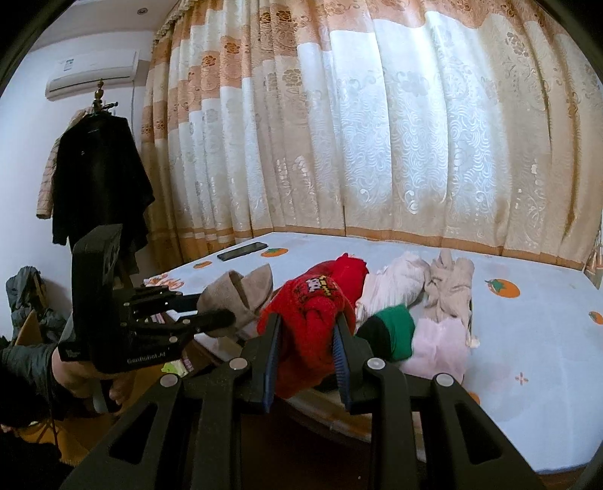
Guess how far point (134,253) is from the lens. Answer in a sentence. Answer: Relative to the camera, point (134,253) sits at a depth of 117.6 cm.
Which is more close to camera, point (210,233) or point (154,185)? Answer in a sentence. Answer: In the comparison between point (210,233) and point (154,185), the closer to the camera is point (210,233).
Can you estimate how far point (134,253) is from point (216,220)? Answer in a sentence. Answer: The segment joining point (216,220) and point (134,253) has a length of 66.7 cm.
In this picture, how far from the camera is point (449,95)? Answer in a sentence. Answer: The camera depth at point (449,95) is 38.6 cm.
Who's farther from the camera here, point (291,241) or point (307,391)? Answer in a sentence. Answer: In this photo, of point (291,241) and point (307,391), the more distant one is point (291,241).
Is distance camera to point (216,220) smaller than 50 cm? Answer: No.
